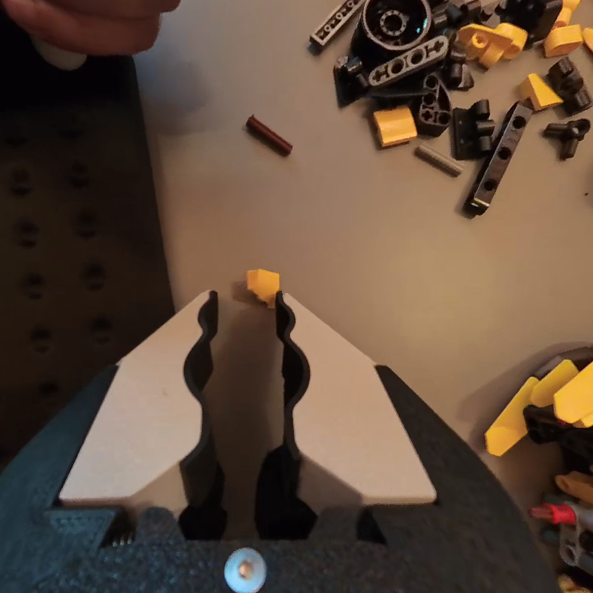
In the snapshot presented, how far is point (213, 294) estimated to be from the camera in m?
0.128

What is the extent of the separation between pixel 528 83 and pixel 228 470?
0.224 m

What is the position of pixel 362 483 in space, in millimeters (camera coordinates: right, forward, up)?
(12, 64, -36)

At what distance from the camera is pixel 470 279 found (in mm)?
174

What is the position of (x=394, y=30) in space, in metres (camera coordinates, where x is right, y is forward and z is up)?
(0.041, 0.177, 0.117)

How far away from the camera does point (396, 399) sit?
0.280ft

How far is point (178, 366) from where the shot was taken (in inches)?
3.47

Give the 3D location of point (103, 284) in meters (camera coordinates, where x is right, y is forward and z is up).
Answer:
(-0.079, 0.132, 0.004)

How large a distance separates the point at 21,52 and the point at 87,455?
177 millimetres

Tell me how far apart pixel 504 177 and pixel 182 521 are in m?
0.211

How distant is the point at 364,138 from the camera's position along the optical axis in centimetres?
17.9

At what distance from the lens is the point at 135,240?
0.464 ft

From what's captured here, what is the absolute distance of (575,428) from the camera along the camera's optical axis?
15.2cm

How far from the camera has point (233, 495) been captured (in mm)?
142

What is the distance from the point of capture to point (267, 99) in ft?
0.575

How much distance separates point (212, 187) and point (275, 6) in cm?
9.4
